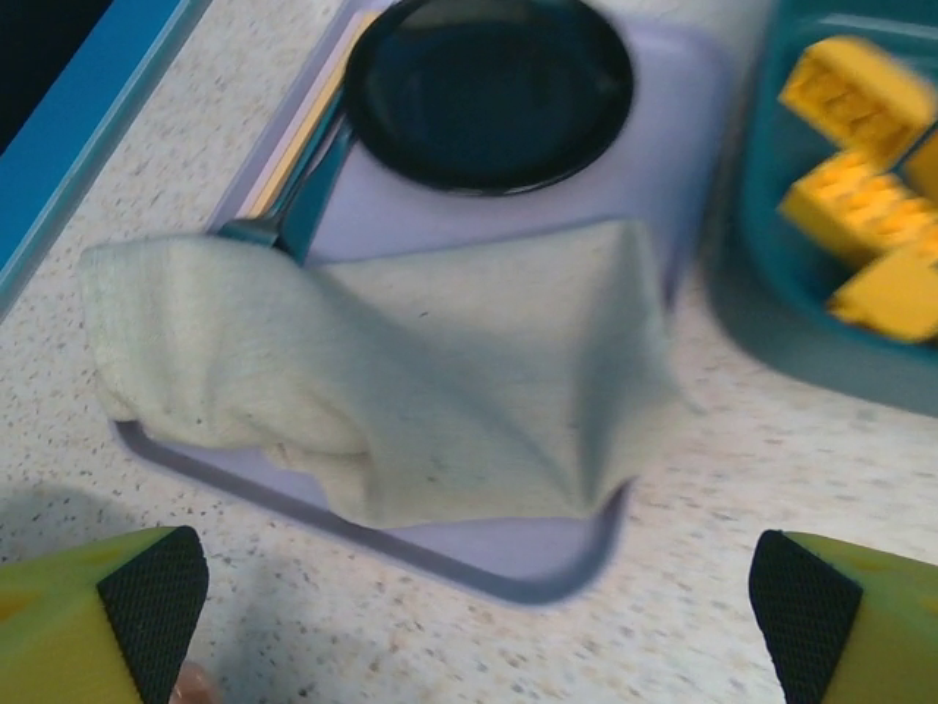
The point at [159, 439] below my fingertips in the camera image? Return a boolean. false
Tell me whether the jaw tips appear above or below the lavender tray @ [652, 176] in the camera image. below
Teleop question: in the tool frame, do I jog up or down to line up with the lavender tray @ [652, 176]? up
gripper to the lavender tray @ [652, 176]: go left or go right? right
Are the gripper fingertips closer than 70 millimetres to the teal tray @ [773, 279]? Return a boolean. false
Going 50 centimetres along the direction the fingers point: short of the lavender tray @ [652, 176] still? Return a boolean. false
